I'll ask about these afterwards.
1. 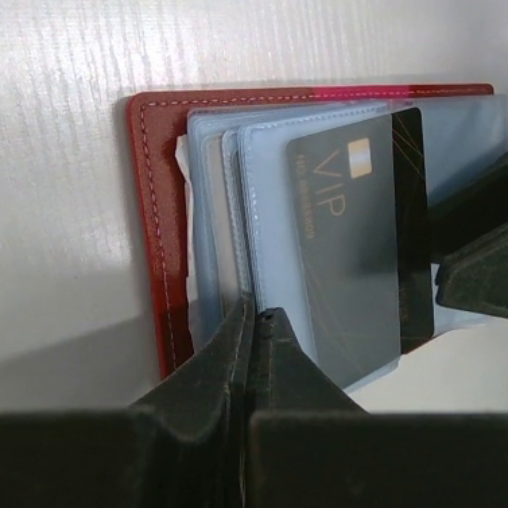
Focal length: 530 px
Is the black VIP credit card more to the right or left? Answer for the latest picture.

Right.

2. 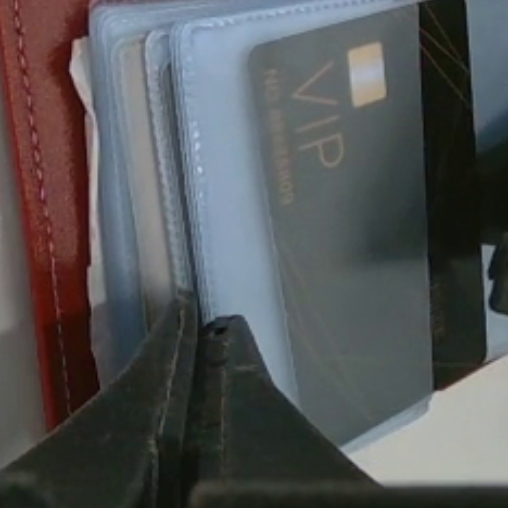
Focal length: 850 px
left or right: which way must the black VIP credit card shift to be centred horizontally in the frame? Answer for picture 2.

Left.

